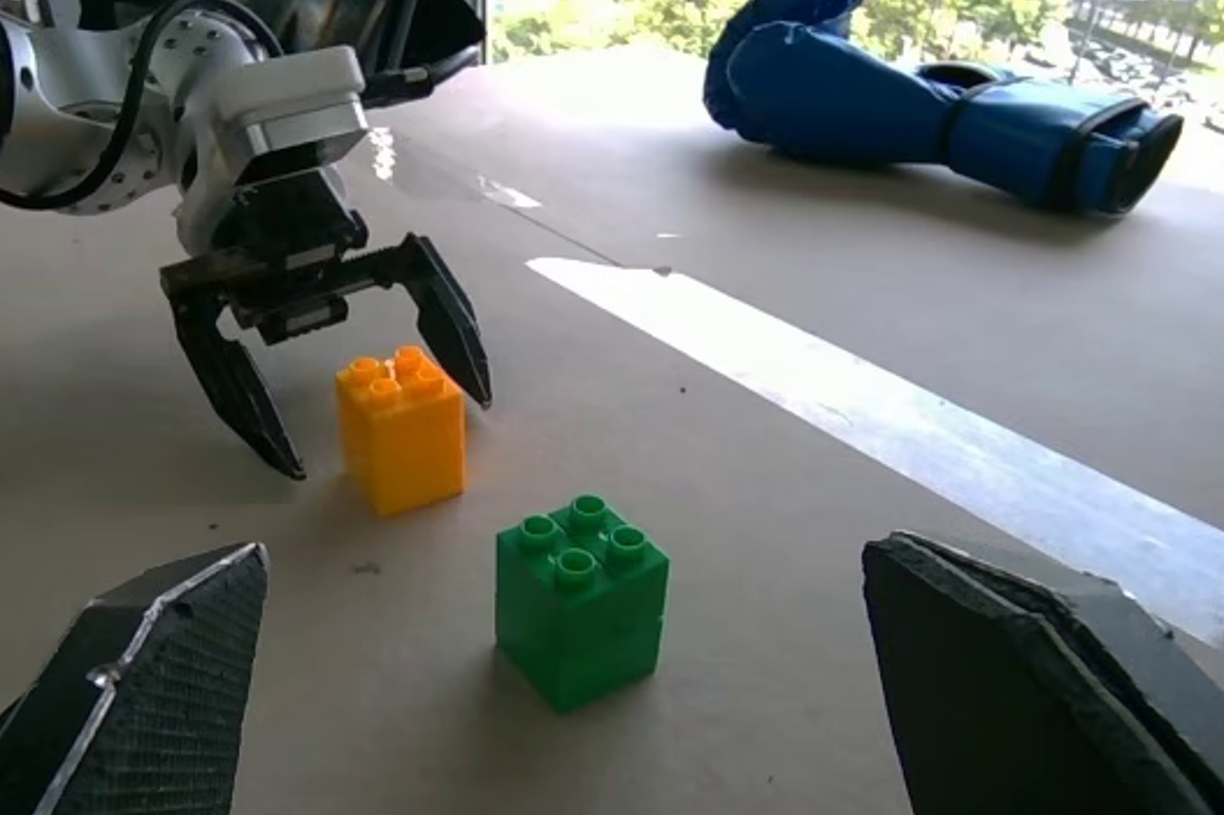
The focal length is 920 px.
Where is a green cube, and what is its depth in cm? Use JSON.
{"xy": [584, 581], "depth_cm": 20.5}
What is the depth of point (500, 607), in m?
0.23
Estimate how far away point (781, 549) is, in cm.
26.9
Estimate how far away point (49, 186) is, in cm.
33.2
